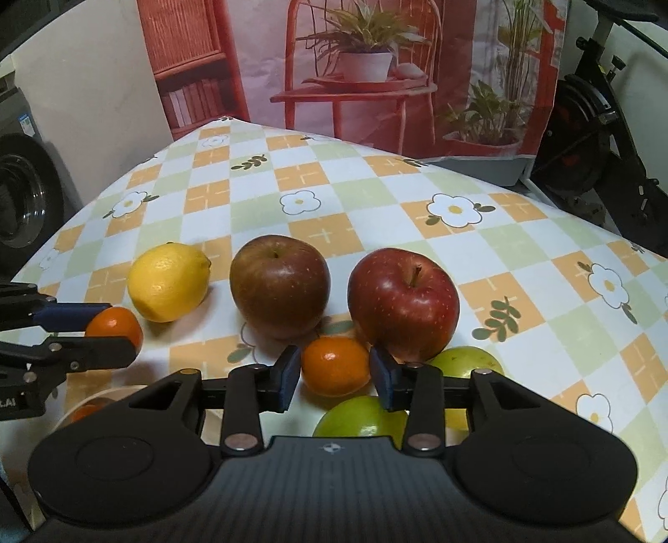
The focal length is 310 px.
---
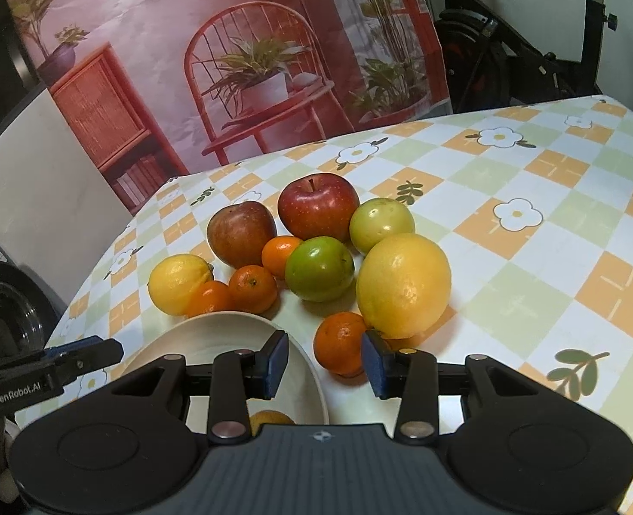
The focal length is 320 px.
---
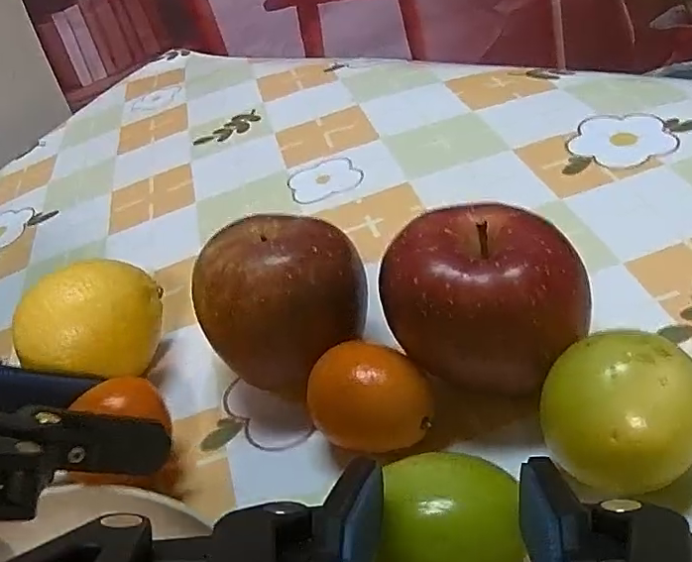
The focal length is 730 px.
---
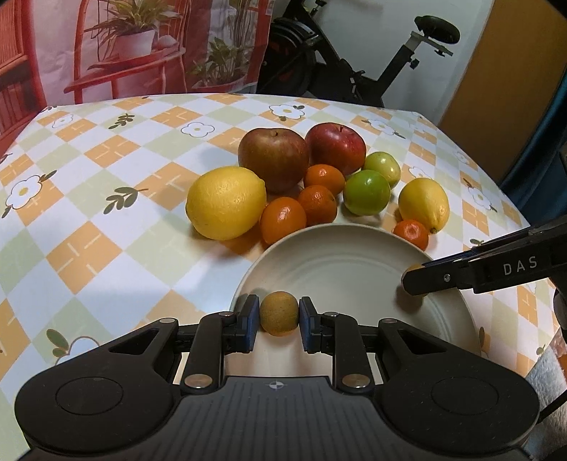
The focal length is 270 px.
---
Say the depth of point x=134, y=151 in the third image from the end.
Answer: Approx. 748 millimeters
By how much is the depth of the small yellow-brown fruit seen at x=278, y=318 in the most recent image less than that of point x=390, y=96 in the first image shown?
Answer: 602 millimeters
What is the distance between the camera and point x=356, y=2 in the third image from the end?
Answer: Approx. 801 millimeters
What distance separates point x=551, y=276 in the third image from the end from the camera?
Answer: Approx. 171 millimeters
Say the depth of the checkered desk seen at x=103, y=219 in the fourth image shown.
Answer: Approx. 202 millimeters
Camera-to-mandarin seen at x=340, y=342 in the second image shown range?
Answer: Approx. 172 millimeters
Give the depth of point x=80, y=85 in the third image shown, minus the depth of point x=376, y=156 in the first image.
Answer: 484 millimeters
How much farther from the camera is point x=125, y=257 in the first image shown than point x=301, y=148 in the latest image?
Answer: 37 millimeters
